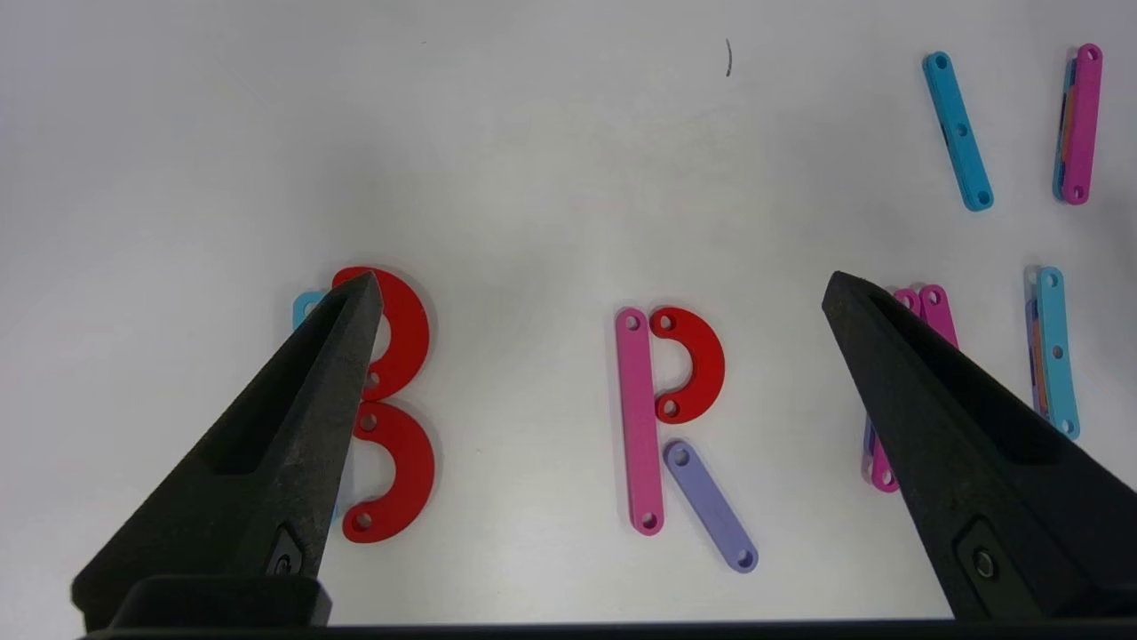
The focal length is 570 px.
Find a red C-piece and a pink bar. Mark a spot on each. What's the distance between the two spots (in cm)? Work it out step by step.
Red C-piece: at (685, 403), depth ≈ 34.0 cm
Pink bar: at (633, 349), depth ≈ 33.7 cm
Offset across the image ≈ 4.5 cm
Depth offset = 34.0 − 33.7 = 0.3 cm
Total distance = √(offset across the image² + depth offset²) = √(4.5² + 0.3²) = 4.5 cm
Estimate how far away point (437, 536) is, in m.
0.308
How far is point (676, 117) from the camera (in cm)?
36.8
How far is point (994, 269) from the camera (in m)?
0.403
